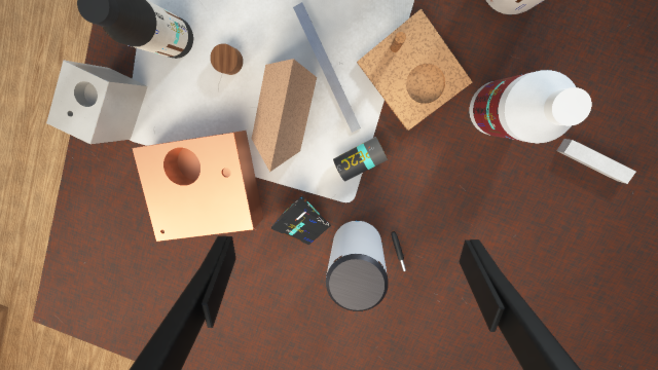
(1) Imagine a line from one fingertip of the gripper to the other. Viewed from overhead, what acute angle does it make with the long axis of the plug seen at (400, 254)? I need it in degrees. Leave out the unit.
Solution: 71
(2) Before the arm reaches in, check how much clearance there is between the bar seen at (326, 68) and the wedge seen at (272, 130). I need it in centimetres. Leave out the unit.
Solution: 1.0
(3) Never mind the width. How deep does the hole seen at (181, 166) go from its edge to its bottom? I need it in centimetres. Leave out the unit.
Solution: 3.5
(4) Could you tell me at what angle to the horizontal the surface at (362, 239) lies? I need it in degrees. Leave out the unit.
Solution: 90
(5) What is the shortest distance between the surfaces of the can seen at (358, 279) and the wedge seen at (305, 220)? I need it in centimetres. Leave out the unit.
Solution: 1.1
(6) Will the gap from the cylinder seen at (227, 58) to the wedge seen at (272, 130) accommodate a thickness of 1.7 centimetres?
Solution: Yes.
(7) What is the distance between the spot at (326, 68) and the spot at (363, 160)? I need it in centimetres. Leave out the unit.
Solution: 12.5
